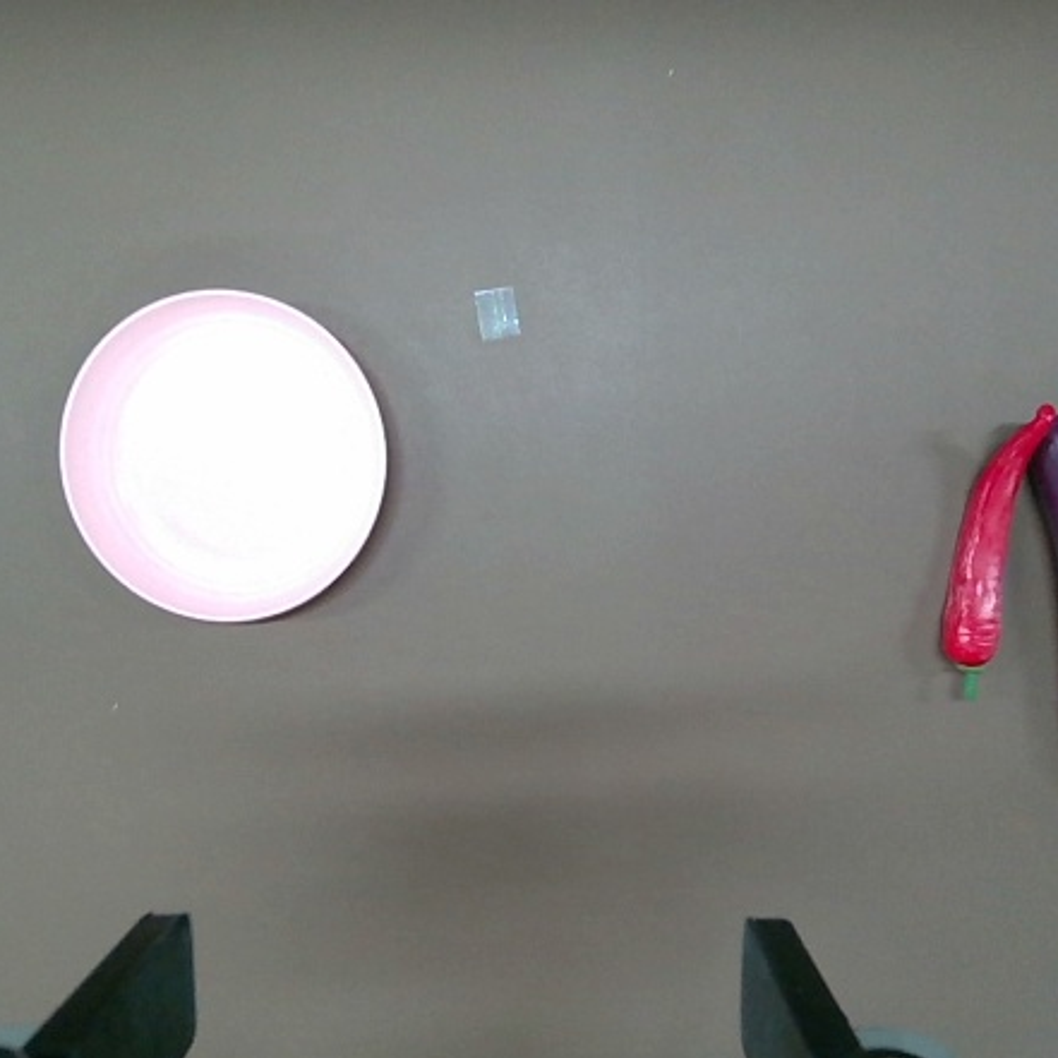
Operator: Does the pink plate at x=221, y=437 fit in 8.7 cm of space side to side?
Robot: no
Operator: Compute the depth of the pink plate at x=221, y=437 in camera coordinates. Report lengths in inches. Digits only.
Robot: 22.4
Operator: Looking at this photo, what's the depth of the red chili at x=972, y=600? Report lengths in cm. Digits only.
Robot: 55.7
